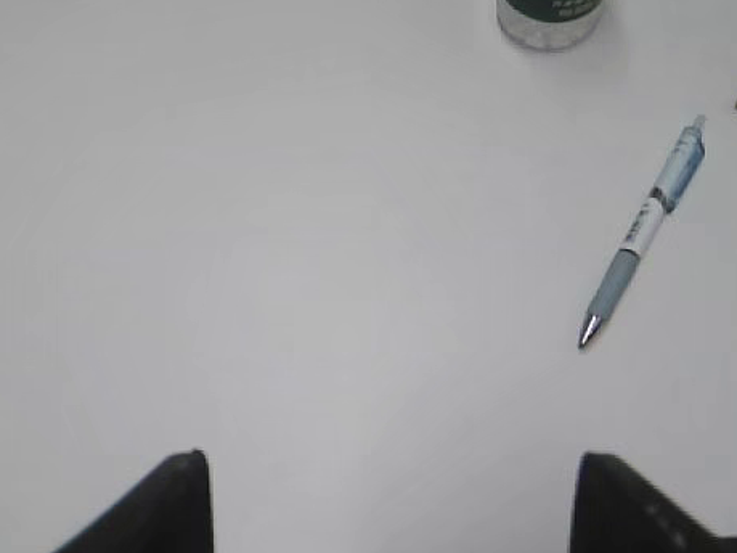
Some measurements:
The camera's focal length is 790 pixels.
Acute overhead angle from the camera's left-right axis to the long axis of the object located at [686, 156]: 59°
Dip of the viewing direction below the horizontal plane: 65°
